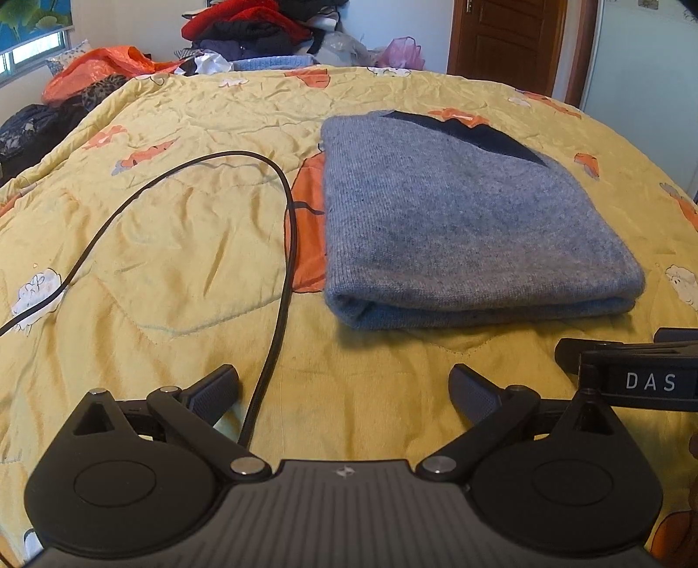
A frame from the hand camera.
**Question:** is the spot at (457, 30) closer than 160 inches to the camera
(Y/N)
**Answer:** Y

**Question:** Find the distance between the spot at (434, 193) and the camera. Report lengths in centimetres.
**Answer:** 18.8 centimetres

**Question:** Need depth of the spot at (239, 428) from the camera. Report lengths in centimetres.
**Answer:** 12.8 centimetres

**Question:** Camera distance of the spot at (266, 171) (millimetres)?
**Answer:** 278 millimetres

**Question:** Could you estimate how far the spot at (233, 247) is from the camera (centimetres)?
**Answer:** 20.7 centimetres

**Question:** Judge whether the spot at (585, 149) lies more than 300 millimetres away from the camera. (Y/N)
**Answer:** Y

